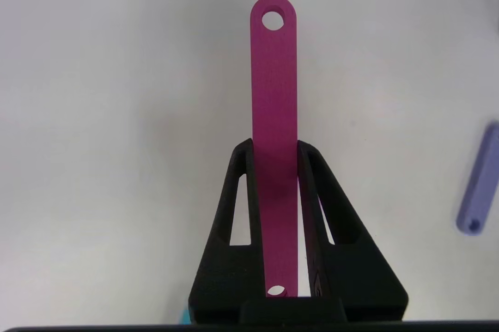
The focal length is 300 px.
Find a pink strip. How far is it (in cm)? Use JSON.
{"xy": [274, 138], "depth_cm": 12.5}
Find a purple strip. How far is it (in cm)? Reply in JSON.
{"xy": [484, 177], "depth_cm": 22.3}
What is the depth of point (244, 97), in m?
0.21
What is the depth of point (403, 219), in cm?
22.5
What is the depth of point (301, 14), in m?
0.21
